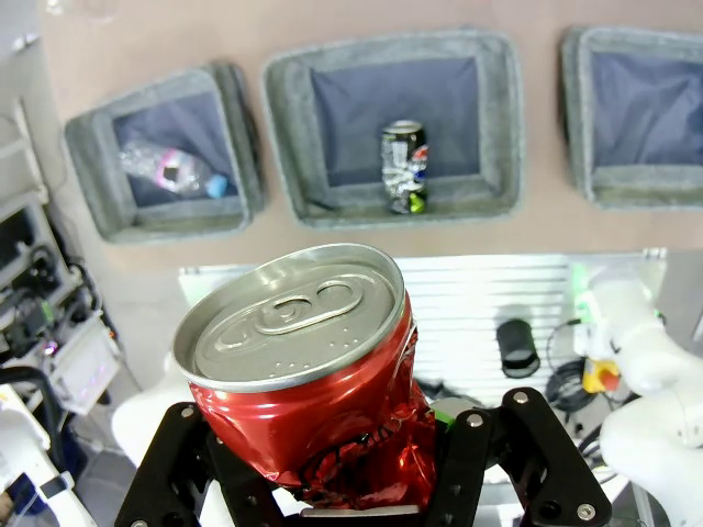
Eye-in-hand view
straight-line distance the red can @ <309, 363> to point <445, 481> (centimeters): 4
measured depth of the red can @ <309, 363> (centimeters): 9
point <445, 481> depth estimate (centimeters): 9
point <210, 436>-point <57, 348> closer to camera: point <210, 436>
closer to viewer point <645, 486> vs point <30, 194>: point <645, 486>
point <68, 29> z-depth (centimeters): 46
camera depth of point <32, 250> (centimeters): 167
